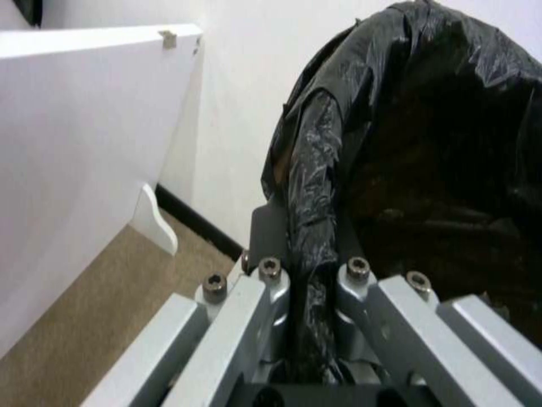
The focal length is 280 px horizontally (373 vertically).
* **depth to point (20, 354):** 46.3 centimeters
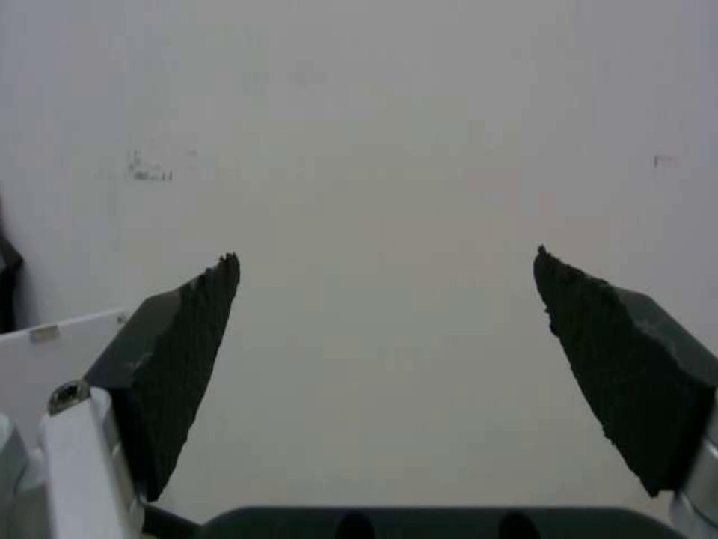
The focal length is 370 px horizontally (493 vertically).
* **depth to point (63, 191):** 79.5 centimeters
